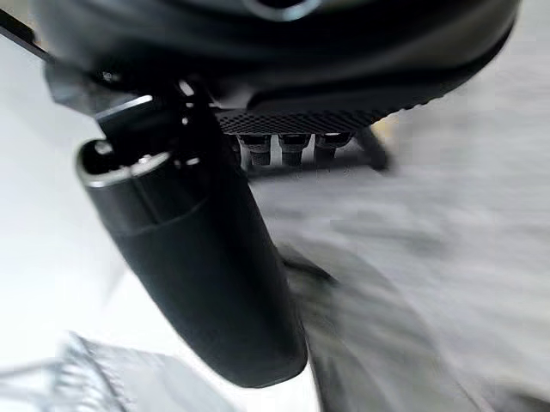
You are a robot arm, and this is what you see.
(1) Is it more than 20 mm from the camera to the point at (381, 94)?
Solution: yes
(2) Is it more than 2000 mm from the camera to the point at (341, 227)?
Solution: no
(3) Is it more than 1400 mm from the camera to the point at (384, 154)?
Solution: no
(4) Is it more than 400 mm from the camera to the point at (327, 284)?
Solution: yes
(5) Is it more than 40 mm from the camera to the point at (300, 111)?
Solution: yes
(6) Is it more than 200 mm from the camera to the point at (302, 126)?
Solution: no
